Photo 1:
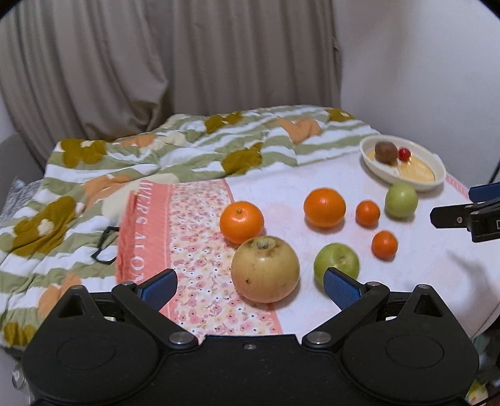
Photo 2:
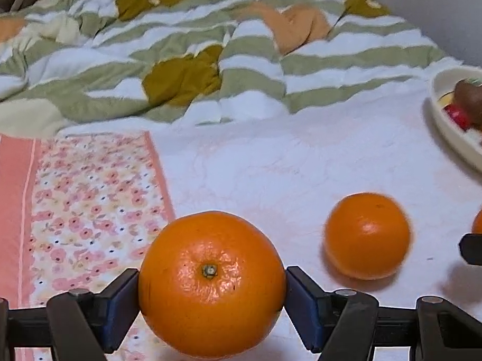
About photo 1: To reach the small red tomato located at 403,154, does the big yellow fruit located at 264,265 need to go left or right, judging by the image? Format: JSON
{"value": "right"}

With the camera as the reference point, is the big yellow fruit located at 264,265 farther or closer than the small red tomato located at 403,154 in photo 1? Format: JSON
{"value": "closer"}

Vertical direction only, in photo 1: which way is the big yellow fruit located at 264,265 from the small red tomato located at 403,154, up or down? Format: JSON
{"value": "down"}

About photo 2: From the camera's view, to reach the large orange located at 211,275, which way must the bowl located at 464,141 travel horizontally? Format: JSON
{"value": "left"}

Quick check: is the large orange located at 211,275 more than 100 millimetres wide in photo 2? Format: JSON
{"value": false}

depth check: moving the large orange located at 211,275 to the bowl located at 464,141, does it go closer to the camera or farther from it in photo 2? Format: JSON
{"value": "farther"}

